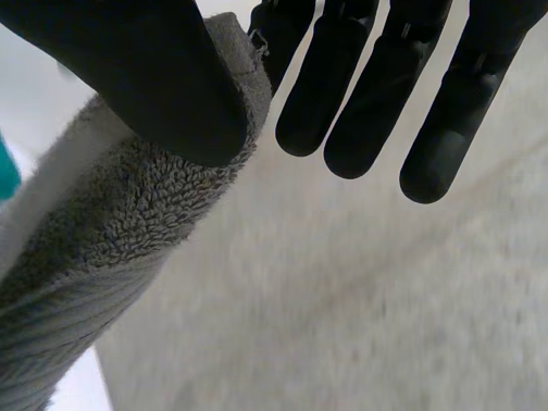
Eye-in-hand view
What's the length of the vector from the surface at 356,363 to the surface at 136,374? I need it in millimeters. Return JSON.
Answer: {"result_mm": 340}
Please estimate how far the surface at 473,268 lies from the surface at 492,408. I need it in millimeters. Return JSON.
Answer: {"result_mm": 189}
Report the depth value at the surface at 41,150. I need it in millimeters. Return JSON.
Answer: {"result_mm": 975}
